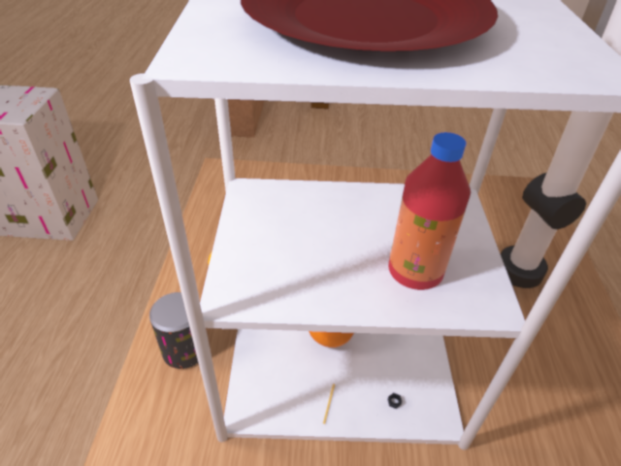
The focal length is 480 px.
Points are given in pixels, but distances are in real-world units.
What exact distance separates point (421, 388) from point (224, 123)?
491 mm

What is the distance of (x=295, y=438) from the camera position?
69.0cm

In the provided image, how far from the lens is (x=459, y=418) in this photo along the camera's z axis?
0.709 metres

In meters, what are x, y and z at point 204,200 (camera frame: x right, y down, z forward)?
(-0.239, -0.073, 1.077)

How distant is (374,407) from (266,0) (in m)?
0.570

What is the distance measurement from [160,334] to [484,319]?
454 millimetres

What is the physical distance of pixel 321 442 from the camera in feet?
2.265

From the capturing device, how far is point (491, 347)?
816 mm

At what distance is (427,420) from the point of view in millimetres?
705

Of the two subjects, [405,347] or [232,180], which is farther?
[405,347]

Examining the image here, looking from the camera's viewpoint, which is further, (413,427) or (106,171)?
(106,171)

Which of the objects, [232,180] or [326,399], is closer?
[232,180]

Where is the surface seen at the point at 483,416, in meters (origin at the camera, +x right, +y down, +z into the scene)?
(0.223, 0.235, 0.617)

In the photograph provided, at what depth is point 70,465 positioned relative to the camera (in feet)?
4.066

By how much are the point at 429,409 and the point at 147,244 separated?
138.8 centimetres

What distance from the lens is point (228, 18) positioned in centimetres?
40.2

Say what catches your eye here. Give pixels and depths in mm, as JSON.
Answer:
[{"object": "bottle", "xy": [430, 216], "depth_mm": 466}, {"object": "can", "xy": [173, 331], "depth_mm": 695}]

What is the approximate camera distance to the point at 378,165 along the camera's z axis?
88.60 inches
